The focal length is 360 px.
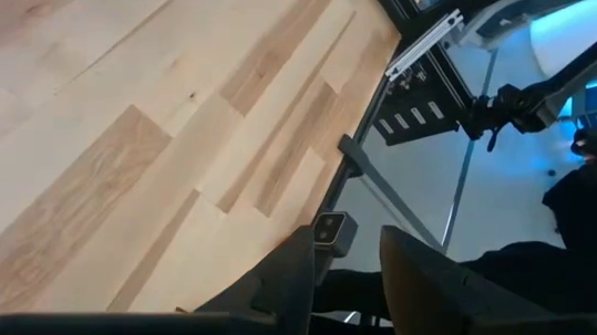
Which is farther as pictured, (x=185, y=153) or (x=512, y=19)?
(x=512, y=19)

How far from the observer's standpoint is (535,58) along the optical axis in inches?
142.15

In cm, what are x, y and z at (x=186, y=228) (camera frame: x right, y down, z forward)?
(-10.3, 5.7, 33.8)

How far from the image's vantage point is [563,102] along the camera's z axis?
0.612 meters

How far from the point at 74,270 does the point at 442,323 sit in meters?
0.295

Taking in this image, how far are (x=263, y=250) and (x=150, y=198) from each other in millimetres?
127

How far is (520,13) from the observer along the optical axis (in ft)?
6.458

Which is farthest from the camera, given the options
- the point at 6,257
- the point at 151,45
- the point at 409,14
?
the point at 409,14

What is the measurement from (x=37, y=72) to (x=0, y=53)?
0.023 metres

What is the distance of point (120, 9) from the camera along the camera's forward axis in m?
0.337

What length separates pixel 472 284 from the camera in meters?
0.065

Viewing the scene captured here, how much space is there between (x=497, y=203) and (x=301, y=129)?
2814mm

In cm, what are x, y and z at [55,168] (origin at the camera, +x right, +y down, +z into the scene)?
(-18.5, 0.1, 28.4)

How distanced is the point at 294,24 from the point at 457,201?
7.312ft

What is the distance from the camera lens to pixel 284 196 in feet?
1.358

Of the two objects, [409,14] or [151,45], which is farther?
[409,14]

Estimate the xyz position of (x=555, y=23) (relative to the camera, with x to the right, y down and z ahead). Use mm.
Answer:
(2478, -1391, 3322)

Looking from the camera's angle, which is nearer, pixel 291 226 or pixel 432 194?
pixel 291 226

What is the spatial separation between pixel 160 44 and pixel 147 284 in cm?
22.2

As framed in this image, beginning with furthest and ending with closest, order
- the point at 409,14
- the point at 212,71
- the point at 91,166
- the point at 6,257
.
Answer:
1. the point at 409,14
2. the point at 212,71
3. the point at 91,166
4. the point at 6,257

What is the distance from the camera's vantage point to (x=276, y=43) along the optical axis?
447mm

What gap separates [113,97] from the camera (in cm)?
32.0

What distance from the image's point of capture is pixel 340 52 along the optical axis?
0.522m
